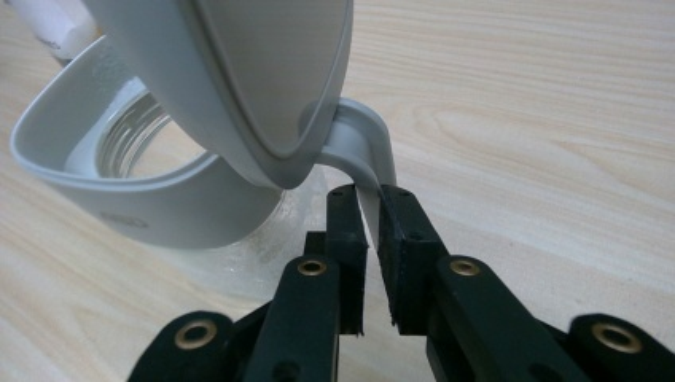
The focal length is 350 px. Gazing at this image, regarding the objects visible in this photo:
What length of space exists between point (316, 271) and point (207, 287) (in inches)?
5.05

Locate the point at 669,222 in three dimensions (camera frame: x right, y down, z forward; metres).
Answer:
(0.156, 0.015, 0.161)

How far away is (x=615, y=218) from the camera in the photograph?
0.545ft

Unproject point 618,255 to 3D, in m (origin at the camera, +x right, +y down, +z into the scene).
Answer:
(0.128, 0.030, 0.157)

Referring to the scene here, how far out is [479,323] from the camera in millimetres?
55

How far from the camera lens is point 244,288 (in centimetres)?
17.3

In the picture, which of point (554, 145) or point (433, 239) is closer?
point (433, 239)

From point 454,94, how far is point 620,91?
0.315 feet

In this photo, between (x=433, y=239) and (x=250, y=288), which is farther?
(x=250, y=288)

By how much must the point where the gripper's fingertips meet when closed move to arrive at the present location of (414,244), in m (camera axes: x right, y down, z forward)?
(0.008, 0.005, -0.038)

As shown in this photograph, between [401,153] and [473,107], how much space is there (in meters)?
0.06

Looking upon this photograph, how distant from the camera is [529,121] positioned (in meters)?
0.21

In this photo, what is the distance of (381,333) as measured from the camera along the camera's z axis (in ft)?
0.50

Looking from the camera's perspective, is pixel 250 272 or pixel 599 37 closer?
pixel 250 272

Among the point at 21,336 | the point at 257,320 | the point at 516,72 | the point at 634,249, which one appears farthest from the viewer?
the point at 516,72

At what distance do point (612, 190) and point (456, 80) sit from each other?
0.11 meters

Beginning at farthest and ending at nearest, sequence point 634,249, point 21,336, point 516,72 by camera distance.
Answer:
point 516,72
point 21,336
point 634,249

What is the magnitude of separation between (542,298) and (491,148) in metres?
0.09

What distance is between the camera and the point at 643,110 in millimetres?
197

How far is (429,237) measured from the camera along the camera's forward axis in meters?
0.08

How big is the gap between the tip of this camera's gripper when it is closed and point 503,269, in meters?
0.09

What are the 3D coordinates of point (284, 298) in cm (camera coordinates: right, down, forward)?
(-0.9, 1.9, 6.1)

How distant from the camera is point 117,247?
200 millimetres

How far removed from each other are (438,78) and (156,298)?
218mm

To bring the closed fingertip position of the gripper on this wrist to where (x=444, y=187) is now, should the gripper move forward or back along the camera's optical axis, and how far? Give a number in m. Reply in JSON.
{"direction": "forward", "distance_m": 0.077}

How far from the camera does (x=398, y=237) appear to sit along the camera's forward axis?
78mm

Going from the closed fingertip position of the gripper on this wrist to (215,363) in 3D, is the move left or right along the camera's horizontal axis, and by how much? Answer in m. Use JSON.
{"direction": "left", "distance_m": 0.027}
